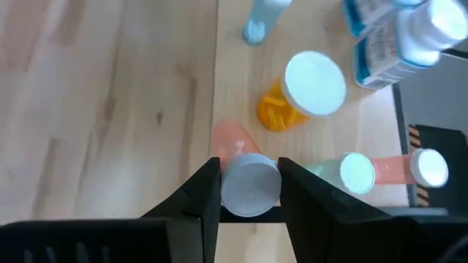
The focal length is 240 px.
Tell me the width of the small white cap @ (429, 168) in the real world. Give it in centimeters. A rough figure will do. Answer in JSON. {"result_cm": 3}
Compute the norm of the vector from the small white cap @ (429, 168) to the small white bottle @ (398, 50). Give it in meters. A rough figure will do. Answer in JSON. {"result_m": 0.10}
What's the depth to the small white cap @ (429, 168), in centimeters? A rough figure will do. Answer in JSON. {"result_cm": 17}
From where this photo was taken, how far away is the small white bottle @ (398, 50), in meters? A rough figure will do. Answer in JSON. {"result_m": 0.20}
